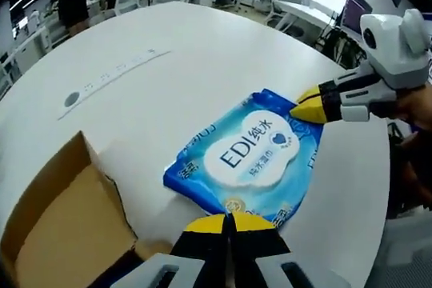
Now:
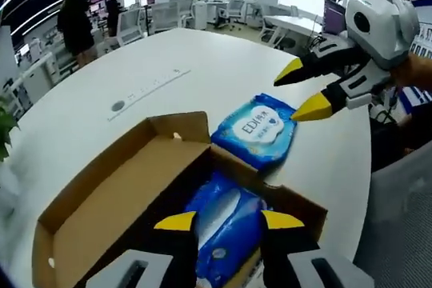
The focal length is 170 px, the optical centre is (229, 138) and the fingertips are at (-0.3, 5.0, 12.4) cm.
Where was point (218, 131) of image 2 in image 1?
[177, 165]
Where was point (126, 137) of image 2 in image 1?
[54, 162]
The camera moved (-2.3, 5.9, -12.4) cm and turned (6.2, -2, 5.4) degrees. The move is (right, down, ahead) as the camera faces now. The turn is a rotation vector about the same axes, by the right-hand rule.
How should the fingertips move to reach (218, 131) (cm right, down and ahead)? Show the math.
Same point in image 1: (177, 165)
Lens distortion: small
Without the rotation = (177, 165) rotated by (-6.2, 2, -5.4) degrees = (186, 188)
Disparity in y = 188 − 131 = 57 px
Pixels from centre = 188 − 138 = 50 px
Depth = (focal length × move down − pixels from centre × move ahead) / disparity = (170 × 5.9 − 50 × (-12.4)) / 57 = (1003 − (-620)) / 57 = 1623 / 57 = 28.5 cm
Right of the camera = (x − centre x) × depth / focal length = (218 − 229) × 28.5 / 170 = -1.8 cm
Down from the camera = (y − centre y) × depth / focal length = (131 − 138) × 28.5 / 170 = -1.2 cm
Offset = (right, down, depth) − fingertips = (-1.8, -1.2, 28.5) − (-0.3, 5.0, 12.4) = (-1.5, -6.2, 16.1) cm
Between the fingers? no
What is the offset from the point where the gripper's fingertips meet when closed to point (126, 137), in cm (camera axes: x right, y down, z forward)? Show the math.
Same point in image 1: (54, 162)
Lens distortion: too large to triangulate
Estimated depth ≈ 24.8 cm
Right of the camera ≈ -17.4 cm
Down from the camera ≈ -0.2 cm
Offset = (right, down, depth) − fingertips = (-17.4, -0.2, 24.8) − (-0.3, 5.0, 12.4) = (-17.1, -5.2, 12.4) cm
Between the fingers? no
